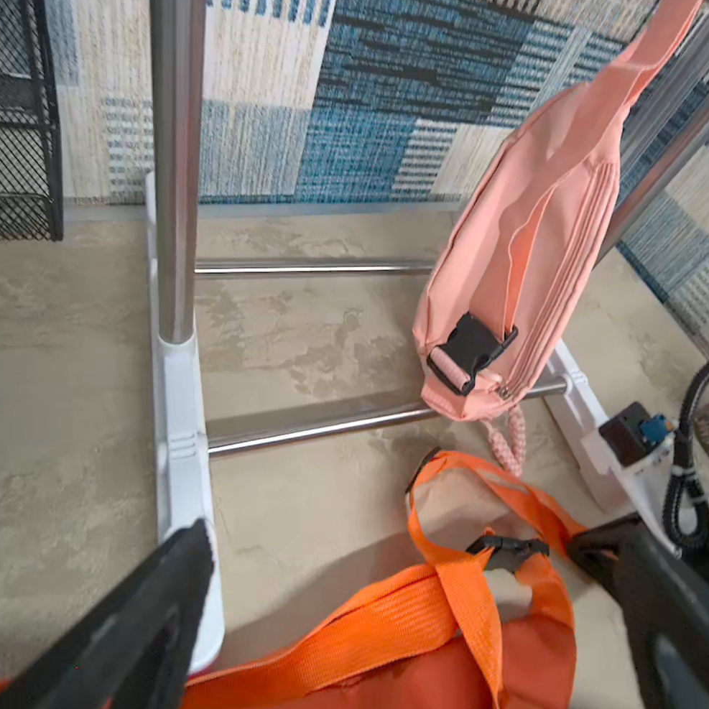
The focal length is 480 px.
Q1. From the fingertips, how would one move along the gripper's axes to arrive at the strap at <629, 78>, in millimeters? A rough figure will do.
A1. 133 millimetres to the right, 60 millimetres up and 261 millimetres forward.

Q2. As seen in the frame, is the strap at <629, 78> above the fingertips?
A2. Yes.

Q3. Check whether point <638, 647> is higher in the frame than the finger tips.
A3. No.

